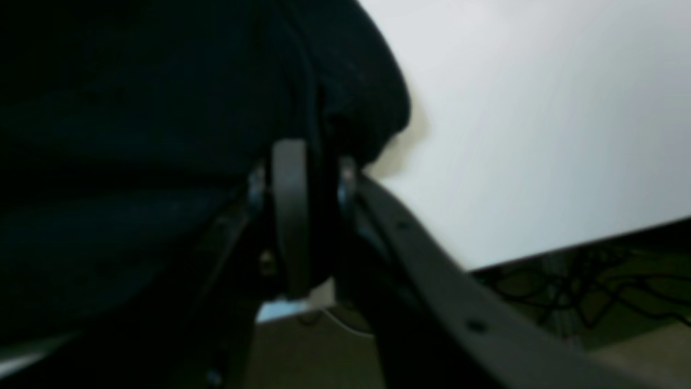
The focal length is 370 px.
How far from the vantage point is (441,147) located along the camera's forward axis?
0.440 ft

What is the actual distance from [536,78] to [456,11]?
0.130 feet

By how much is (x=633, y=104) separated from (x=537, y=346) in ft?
0.492

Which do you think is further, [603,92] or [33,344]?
[603,92]

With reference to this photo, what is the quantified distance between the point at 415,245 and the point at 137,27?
11.1 centimetres

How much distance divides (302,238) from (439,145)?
63 mm

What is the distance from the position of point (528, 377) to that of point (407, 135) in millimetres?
92

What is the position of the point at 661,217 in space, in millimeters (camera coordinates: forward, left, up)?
(161, -127, -9)

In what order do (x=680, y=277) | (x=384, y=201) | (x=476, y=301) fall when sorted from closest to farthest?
1. (x=476, y=301)
2. (x=384, y=201)
3. (x=680, y=277)

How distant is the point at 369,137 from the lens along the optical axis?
117mm

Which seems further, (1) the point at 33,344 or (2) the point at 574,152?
(2) the point at 574,152

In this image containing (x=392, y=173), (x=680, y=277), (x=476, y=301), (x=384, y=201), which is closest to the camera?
(x=476, y=301)

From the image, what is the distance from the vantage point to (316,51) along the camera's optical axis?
11.9 centimetres

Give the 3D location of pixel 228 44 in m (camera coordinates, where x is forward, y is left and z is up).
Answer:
(0.121, 0.039, 0.049)

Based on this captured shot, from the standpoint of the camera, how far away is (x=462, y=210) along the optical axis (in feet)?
0.441

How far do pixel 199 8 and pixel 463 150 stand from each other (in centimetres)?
10.2

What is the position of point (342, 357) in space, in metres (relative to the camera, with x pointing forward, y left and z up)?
(0.894, 0.009, -0.391)

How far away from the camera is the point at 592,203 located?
151 millimetres

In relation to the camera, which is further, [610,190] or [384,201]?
[610,190]

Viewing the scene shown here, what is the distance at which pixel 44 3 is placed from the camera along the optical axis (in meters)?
0.109

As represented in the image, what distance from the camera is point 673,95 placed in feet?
0.551

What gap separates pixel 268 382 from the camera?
84.1cm

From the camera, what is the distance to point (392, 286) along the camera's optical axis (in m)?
0.074
